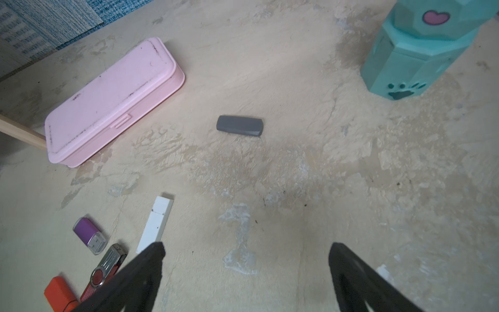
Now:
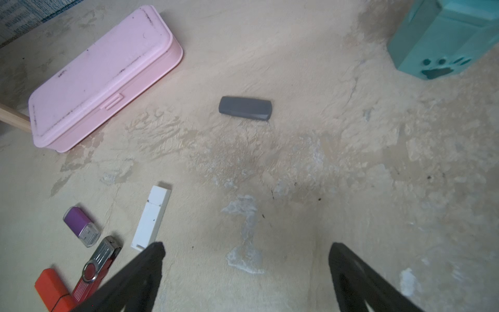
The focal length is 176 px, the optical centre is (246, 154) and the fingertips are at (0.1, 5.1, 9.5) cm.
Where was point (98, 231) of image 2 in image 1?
[105, 239]
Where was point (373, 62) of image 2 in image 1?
[349, 85]
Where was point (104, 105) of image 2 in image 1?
[114, 125]
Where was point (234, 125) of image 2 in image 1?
[230, 141]
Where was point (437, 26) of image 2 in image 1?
[393, 59]
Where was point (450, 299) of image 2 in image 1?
[419, 290]
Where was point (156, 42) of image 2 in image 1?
[161, 69]
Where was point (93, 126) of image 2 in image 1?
[103, 143]
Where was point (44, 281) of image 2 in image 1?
[53, 289]
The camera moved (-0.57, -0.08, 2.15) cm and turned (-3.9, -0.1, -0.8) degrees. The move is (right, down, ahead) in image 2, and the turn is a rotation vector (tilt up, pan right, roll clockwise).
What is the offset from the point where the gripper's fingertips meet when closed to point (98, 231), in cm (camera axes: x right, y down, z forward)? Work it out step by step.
In image 1: (105, 239)
Lens distortion: small
With the camera's turn undone = (105, 239) rotated by (3.9, 0.1, 0.8) degrees = (109, 223)
Parallax in x = 109 - 98 = 11 px
Pixels from centre = 109 - 246 = -137 px
Depth = (focal length * move right - pixels from centre * move ahead) / parallax = (176 * (-0.57) - (-137) * 2.15) / 11 = (-100.32 - (-294.55)) / 11 = 194.23 / 11 = 17.7 cm
Right of the camera ≈ -15.0 cm
Down from the camera ≈ 7.3 cm
From the fingertips = (right, down, depth) - fingertips = (-15.0, 7.3, 17.7) - (0.1, 5.1, 9.5) = (-15.1, 2.2, 8.2) cm
Between the fingers? no
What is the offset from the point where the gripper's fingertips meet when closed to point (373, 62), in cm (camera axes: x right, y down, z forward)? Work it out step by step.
In image 1: (349, 85)
Lens distortion: small
With the camera's turn undone = (349, 85) rotated by (3.9, 0.1, 0.8) degrees = (354, 72)
Parallax in x = 354 - 373 = -19 px
Pixels from centre = 354 - 246 = 108 px
Depth = (focal length * move right - pixels from centre * move ahead) / parallax = (176 * (-0.57) - 108 * 2.15) / (-19) = (-100.32 - 232.2) / (-19) = -332.52 / (-19) = 17.5 cm
Right of the camera ≈ 12.7 cm
Down from the camera ≈ -8.6 cm
From the fingertips = (right, down, depth) - fingertips = (12.7, -8.6, 17.5) - (0.1, 5.1, 9.5) = (12.6, -13.7, 8.0) cm
Between the fingers? no
